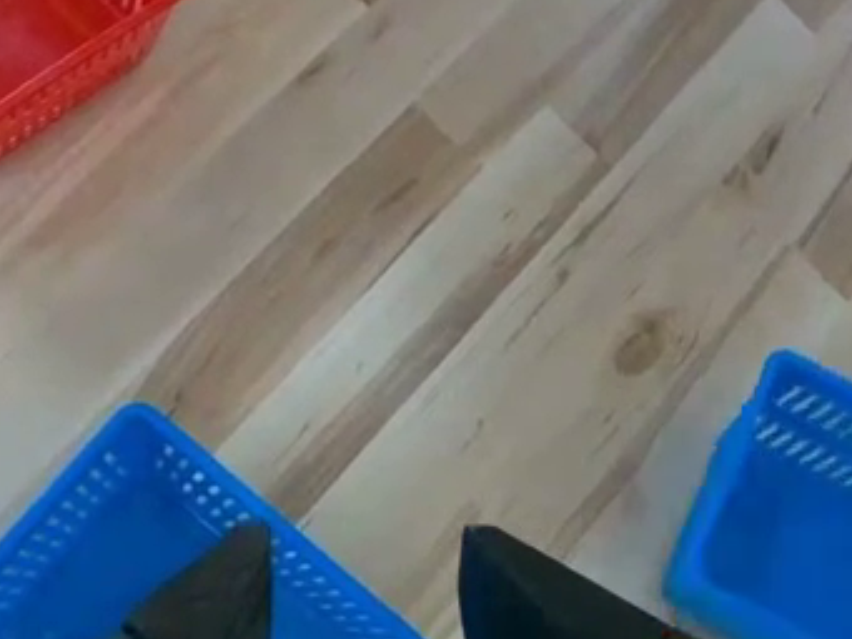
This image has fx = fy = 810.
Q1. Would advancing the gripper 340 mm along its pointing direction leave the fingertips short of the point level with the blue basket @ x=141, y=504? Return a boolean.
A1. False

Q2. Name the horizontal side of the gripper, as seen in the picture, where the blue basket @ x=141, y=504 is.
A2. Left.

